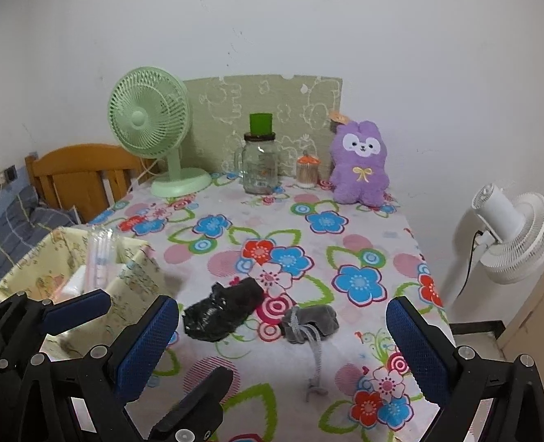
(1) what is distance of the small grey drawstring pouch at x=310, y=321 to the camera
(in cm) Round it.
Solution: 23 cm
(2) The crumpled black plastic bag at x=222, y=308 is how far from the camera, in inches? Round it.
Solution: 10 in
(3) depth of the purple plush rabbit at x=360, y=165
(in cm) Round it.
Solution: 53 cm
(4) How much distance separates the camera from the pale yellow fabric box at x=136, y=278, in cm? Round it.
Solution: 23 cm
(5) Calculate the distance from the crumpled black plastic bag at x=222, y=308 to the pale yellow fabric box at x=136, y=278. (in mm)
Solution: 99 mm
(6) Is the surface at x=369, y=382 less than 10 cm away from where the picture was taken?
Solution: no
